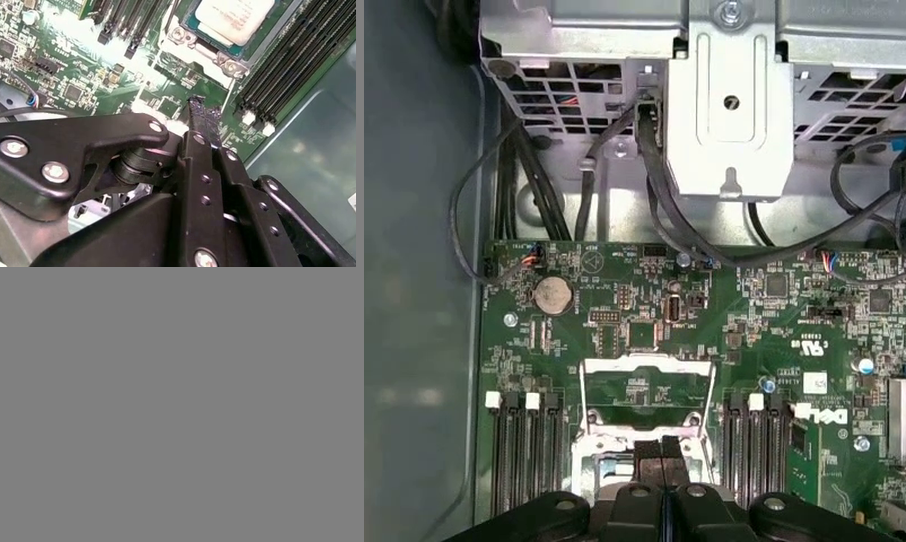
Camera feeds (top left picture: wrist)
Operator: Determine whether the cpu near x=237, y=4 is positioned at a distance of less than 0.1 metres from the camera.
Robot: No.
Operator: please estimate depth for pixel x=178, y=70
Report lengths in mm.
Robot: About 232 millimetres.
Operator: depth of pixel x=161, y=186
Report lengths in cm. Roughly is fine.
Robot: About 12 centimetres.
